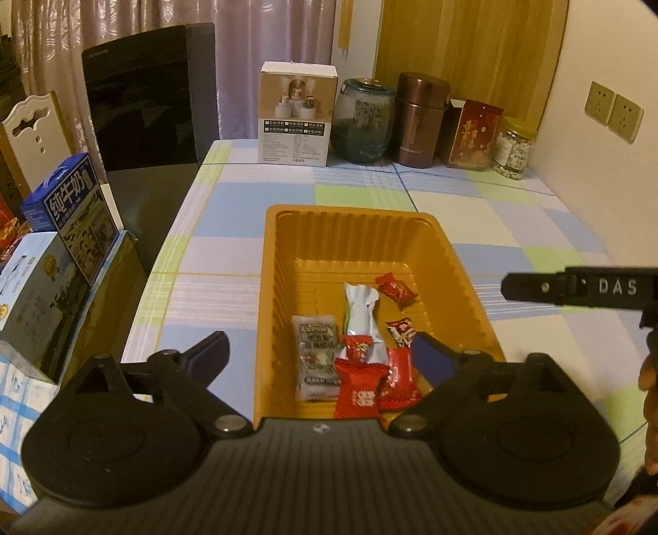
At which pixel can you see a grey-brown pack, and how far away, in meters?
(317,362), 0.261 meters

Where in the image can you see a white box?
(297, 113)

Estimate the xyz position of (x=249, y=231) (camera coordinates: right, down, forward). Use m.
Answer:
(-0.098, -0.040, 0.421)

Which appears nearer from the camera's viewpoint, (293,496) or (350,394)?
(293,496)

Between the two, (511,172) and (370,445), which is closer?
(370,445)

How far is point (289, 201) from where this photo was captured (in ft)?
1.582

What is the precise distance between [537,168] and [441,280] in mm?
665

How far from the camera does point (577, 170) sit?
538 mm

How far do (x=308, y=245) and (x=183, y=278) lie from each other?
0.159m

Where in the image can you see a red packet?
(475,136)

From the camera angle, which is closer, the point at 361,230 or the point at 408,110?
the point at 361,230

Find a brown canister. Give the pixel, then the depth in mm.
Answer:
(422,119), 549 mm

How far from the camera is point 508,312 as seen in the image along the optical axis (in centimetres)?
34.6

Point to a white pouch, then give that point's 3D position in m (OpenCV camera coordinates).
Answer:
(360, 313), at (0.040, 0.053, 0.301)

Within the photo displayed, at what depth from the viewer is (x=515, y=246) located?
451 millimetres

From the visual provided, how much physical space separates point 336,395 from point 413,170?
51.0 centimetres

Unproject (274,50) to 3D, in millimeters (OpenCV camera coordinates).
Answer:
(-207, -962, 1166)

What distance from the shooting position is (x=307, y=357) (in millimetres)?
264

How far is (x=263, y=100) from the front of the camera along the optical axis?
0.476m

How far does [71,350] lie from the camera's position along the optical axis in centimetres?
51.0

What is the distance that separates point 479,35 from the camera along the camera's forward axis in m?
0.486

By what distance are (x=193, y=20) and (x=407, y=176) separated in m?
1.300

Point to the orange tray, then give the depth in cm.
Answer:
(465, 288), 29.2 cm
